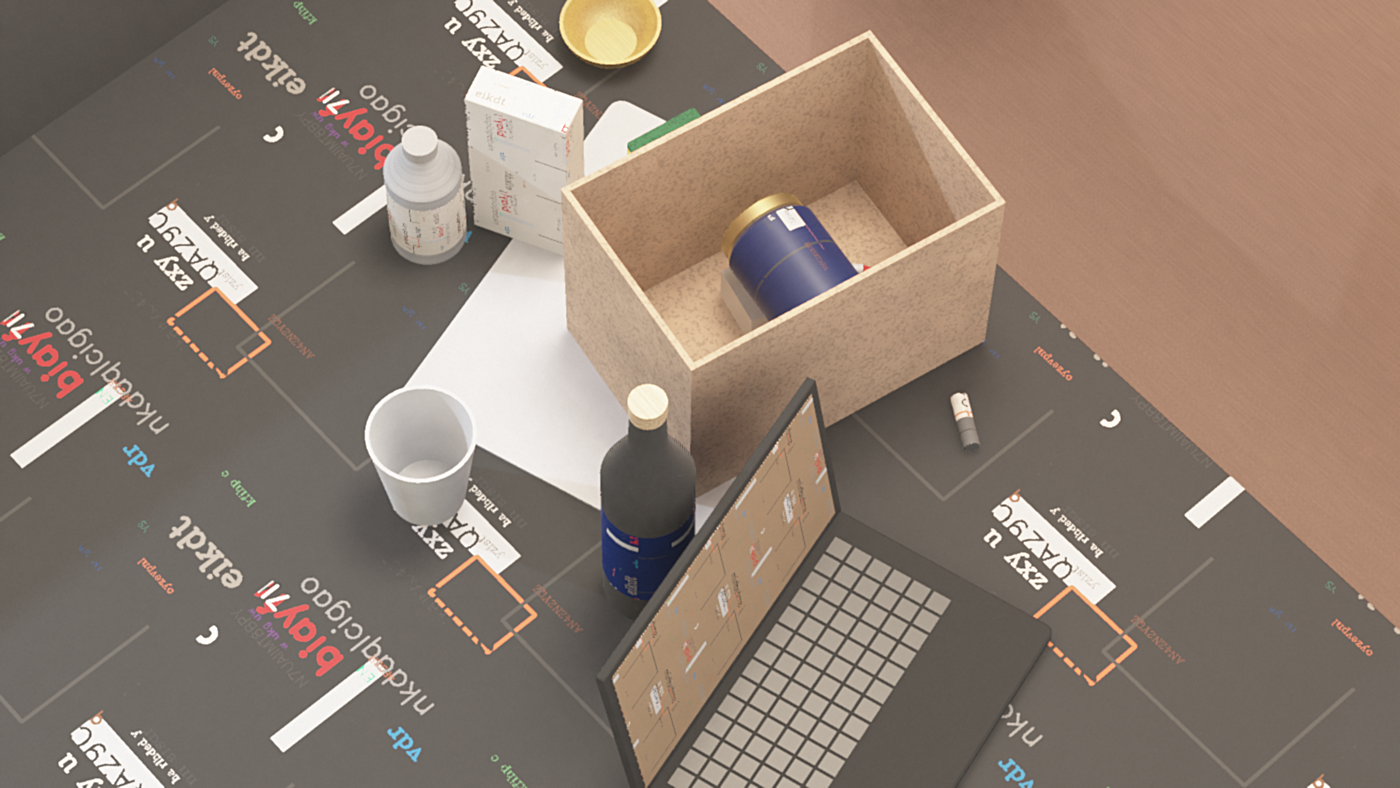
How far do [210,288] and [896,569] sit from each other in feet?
2.131

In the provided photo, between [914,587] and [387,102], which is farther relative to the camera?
[387,102]

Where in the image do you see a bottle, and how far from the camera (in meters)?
(425, 198), 3.114 meters

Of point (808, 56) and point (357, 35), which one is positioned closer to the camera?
point (357, 35)

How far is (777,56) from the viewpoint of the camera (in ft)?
13.102

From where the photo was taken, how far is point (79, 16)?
3.190 metres

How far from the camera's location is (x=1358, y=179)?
3218 mm

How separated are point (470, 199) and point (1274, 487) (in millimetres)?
944

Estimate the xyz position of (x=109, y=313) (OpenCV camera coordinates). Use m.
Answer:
(-0.510, -0.070, 3.174)

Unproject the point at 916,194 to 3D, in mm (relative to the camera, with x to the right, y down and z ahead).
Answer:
(184, -170, 3129)

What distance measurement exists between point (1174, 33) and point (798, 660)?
71.5 cm

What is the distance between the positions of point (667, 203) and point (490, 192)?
17.2 cm

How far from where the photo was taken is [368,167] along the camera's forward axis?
128.03 inches

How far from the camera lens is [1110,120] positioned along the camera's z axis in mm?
3501

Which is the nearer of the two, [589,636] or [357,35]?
[589,636]

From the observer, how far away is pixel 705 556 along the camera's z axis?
2862mm

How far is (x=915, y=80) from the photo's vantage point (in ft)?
12.369

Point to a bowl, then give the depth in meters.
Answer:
(610, 30), 3.323 meters

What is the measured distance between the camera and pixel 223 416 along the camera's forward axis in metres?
3.125
